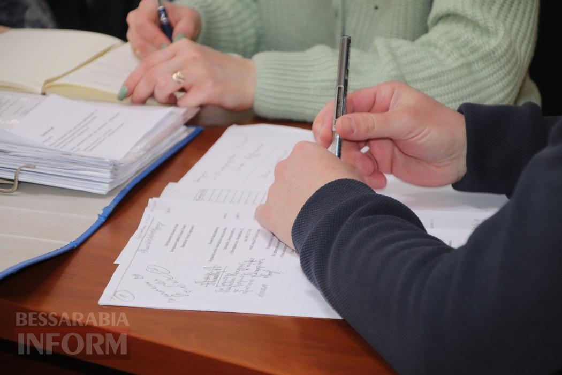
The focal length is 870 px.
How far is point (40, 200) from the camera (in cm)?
89.3
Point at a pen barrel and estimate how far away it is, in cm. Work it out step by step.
Position in the image: (340, 91)
Opposite edges: (336, 156), (346, 35)
Span in pixels = √((346 - 336)² + (156 - 35)²) = 121 px
True span ≈ 12.5 cm
Distance = focal length × true span / span in pixels = 870 × 12.5 / 121 = 89.9 cm
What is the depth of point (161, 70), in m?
1.093
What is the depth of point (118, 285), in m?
0.766
